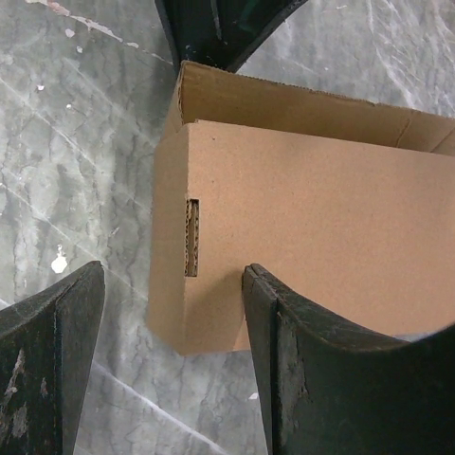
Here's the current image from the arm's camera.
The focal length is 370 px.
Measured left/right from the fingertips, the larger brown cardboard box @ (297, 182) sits 50 millimetres to the right.
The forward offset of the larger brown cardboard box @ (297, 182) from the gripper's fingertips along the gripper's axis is 33 millimetres.
